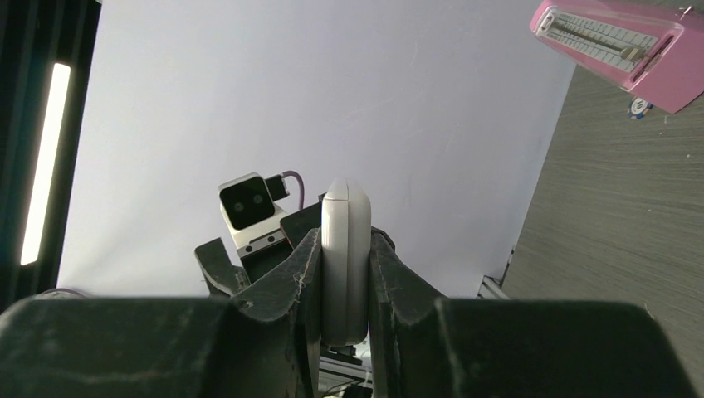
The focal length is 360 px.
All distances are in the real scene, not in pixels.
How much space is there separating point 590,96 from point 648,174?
0.21 m

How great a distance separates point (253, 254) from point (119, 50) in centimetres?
68.2

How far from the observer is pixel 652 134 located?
0.46 m

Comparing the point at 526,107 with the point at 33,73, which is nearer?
the point at 526,107

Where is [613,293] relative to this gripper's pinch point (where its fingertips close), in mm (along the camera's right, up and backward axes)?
(338, -103, -309)

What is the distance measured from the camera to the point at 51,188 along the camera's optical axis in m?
1.64

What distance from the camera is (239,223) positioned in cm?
32.1

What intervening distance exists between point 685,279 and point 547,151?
38.8cm

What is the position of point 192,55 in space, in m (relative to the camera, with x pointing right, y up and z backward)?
(-0.332, 0.298, -0.731)

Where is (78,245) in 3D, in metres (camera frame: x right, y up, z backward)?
(-0.613, -0.100, -0.790)

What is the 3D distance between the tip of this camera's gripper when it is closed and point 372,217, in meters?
0.64

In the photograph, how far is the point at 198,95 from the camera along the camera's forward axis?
0.74 m

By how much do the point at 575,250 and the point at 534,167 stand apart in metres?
0.28

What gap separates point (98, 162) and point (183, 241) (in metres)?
0.24

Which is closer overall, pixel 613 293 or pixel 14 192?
pixel 613 293

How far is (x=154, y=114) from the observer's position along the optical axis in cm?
74.8

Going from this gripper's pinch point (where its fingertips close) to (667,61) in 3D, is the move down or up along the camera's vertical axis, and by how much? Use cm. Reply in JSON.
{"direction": "up", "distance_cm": 17.4}

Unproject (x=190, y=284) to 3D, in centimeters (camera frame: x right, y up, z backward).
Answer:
(-36.9, -19.1, -80.5)

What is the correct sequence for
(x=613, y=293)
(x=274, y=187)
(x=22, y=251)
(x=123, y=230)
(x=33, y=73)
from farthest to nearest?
1. (x=22, y=251)
2. (x=33, y=73)
3. (x=123, y=230)
4. (x=613, y=293)
5. (x=274, y=187)

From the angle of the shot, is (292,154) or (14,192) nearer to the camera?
(292,154)

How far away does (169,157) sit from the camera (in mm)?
762

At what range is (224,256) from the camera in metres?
0.27

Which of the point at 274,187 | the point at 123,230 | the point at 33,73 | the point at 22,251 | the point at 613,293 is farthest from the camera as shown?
the point at 22,251

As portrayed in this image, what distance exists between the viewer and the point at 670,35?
1.295ft

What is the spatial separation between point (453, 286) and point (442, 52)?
0.51 meters

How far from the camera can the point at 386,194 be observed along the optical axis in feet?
2.56

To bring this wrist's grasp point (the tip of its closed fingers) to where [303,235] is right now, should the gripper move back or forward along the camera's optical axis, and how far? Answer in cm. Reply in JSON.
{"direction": "forward", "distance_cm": 14.9}
